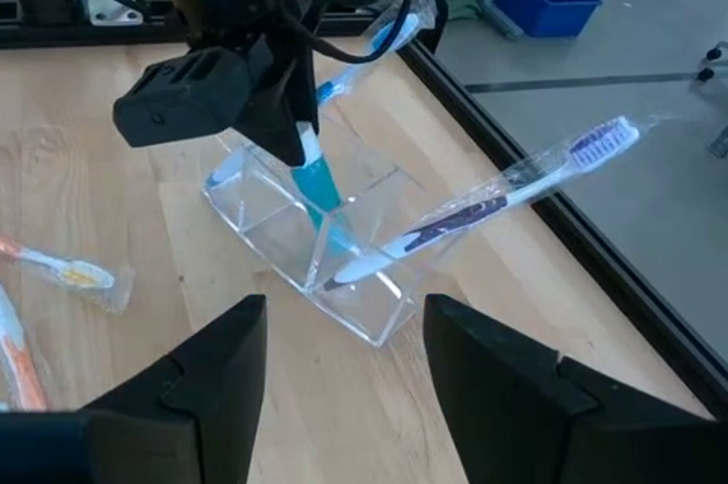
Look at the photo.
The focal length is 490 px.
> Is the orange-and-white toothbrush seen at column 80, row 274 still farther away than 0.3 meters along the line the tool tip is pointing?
Nope
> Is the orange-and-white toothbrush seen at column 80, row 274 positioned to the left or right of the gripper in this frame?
Left
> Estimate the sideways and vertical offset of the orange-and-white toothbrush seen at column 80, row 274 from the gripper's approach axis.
0.147 meters to the left, 0.078 meters down
